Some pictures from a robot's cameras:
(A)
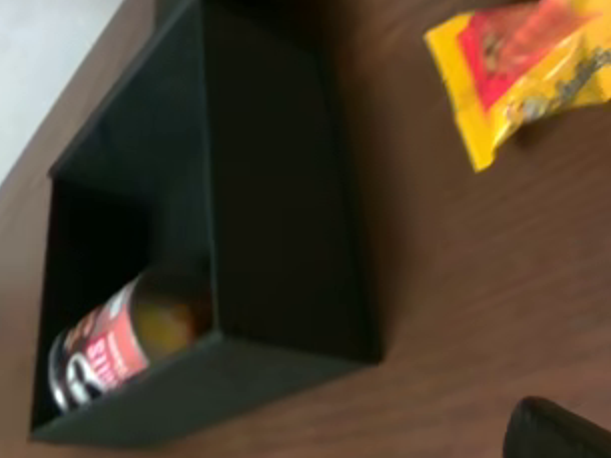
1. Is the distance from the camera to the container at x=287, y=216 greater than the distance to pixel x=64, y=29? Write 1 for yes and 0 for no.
0
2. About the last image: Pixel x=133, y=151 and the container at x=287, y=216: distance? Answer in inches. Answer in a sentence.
A straight line from pixel x=133, y=151 to the container at x=287, y=216 would be 7.2 inches long.
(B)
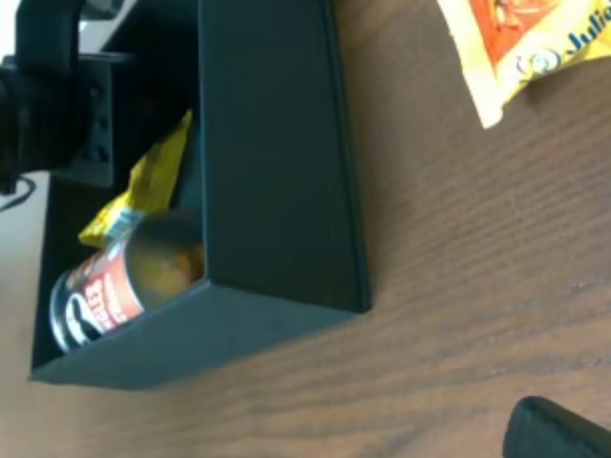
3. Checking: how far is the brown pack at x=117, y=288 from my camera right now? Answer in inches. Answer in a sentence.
The camera's distance to the brown pack at x=117, y=288 comes out to 12.2 inches.
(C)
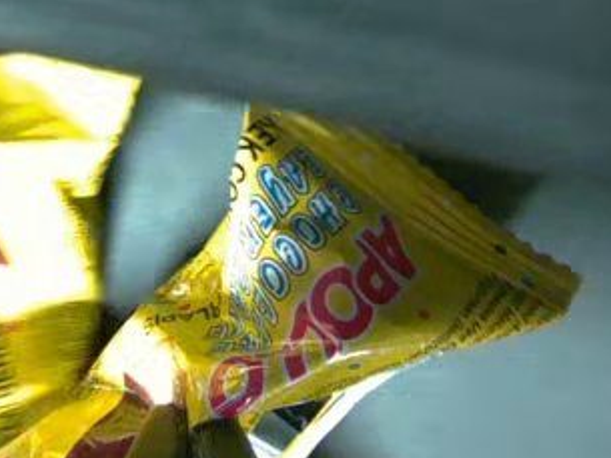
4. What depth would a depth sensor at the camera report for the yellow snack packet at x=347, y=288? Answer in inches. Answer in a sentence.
The yellow snack packet at x=347, y=288 is at a depth of 3.6 inches.
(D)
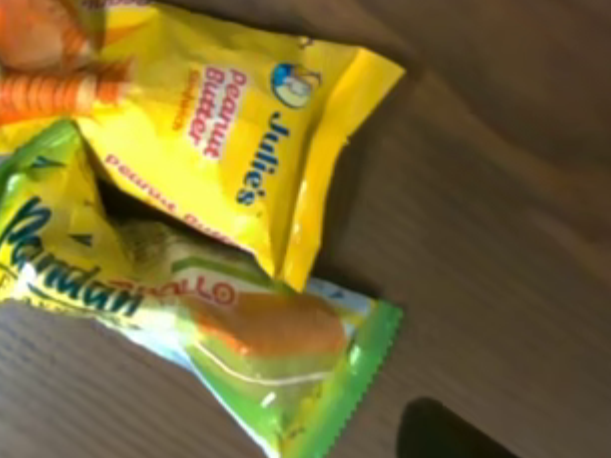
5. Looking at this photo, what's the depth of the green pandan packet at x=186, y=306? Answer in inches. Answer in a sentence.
The camera's distance to the green pandan packet at x=186, y=306 comes out to 6.4 inches.
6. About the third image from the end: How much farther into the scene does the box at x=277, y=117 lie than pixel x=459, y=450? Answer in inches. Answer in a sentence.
The camera's distance to the box at x=277, y=117 is greater than its distance to pixel x=459, y=450 by 1.8 inches.
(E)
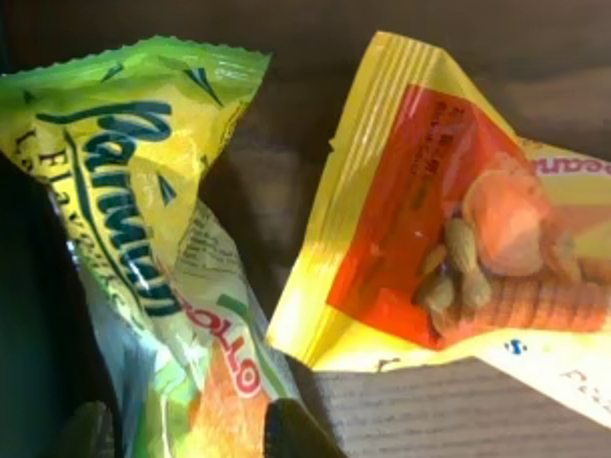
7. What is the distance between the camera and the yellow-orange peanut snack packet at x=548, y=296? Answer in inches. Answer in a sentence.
The z-distance from the camera to the yellow-orange peanut snack packet at x=548, y=296 is 4.9 inches.
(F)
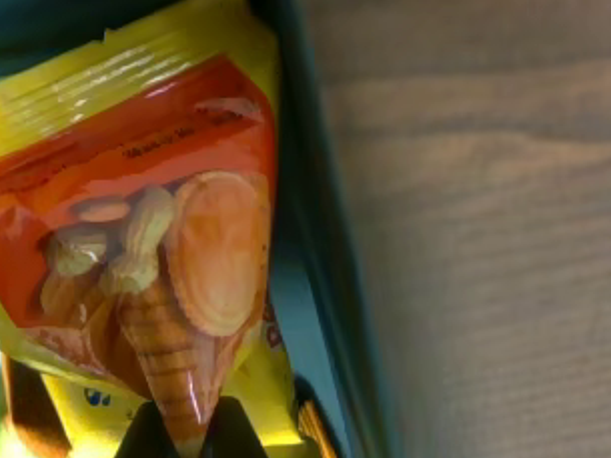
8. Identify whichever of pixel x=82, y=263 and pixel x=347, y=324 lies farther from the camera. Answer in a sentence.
Measured from the camera, the farther of pixel x=82, y=263 and pixel x=347, y=324 is pixel x=347, y=324.
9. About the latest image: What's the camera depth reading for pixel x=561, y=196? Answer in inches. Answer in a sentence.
Pixel x=561, y=196 is at a depth of 7.1 inches.
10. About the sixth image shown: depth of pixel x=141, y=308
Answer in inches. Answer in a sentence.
The camera sees pixel x=141, y=308 at a depth of 3.3 inches.
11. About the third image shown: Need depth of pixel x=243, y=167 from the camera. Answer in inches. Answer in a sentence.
The camera depth at pixel x=243, y=167 is 3.8 inches.
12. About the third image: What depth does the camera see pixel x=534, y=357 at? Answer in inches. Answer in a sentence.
Pixel x=534, y=357 is at a depth of 5.1 inches.
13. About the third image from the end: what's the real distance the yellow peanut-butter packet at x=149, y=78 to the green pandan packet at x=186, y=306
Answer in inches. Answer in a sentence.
The real-world distance between the yellow peanut-butter packet at x=149, y=78 and the green pandan packet at x=186, y=306 is approximately 2.3 inches.
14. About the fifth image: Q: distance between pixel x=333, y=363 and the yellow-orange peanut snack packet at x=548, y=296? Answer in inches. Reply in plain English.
Straight-line distance, pixel x=333, y=363 to the yellow-orange peanut snack packet at x=548, y=296: 1.6 inches.
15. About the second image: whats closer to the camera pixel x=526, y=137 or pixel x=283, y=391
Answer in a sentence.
Of pixel x=526, y=137 and pixel x=283, y=391, the lower depth value goes to pixel x=526, y=137.
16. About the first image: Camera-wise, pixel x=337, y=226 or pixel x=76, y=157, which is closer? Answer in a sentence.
Pixel x=337, y=226 and pixel x=76, y=157 differ in depth, and the closer of them is pixel x=337, y=226.
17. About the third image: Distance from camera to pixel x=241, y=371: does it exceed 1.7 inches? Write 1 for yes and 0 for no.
1
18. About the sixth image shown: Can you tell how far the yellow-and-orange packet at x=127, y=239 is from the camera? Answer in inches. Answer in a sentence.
Judging by eye, the yellow-and-orange packet at x=127, y=239 is 3.4 inches from the camera.
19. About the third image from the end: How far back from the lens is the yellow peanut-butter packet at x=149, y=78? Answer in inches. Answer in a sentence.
The z-distance from the camera to the yellow peanut-butter packet at x=149, y=78 is 5.9 inches.
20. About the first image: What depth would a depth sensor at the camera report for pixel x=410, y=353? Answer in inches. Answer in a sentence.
The estimated depth of pixel x=410, y=353 from the camera is 10.3 inches.
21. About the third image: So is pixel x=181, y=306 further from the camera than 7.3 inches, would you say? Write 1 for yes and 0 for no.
0
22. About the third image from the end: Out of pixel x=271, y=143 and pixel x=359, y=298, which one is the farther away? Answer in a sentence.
Of the two, pixel x=271, y=143 and pixel x=359, y=298, the farther is pixel x=359, y=298.
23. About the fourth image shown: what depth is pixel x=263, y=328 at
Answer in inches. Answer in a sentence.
Pixel x=263, y=328 sits 6.7 inches from the camera.
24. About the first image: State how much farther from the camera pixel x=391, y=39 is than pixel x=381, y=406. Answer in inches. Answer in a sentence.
The distance from the camera to pixel x=391, y=39 minus the distance to pixel x=381, y=406 comes out to 2.0 inches.
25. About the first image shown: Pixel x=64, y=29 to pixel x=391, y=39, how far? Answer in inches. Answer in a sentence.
distance from pixel x=64, y=29 to pixel x=391, y=39 is roughly 20.0 inches
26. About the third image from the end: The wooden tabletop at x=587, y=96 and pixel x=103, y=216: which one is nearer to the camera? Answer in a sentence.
Between the wooden tabletop at x=587, y=96 and pixel x=103, y=216, the one that comes first in depth is pixel x=103, y=216.
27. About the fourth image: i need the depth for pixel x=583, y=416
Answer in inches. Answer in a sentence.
Along the camera's viewing axis, pixel x=583, y=416 is 8.7 inches out.
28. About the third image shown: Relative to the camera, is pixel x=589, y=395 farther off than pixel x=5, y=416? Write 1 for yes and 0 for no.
1
